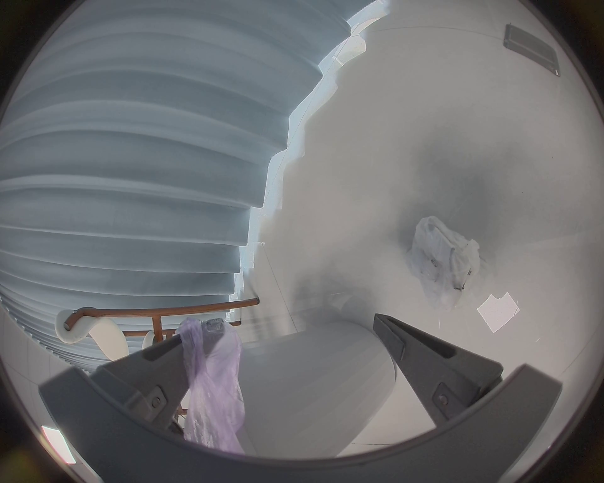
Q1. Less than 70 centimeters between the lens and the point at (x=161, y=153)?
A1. yes

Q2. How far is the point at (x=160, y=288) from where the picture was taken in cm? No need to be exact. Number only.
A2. 62

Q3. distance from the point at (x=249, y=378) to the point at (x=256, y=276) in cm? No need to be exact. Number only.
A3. 53

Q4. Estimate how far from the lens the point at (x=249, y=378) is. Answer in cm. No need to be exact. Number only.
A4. 12

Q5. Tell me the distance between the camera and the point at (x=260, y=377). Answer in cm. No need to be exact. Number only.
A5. 13

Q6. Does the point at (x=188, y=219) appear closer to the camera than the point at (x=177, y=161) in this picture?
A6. no

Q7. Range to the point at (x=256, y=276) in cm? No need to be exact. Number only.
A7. 63

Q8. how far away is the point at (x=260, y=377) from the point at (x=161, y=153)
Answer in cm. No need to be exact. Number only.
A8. 56

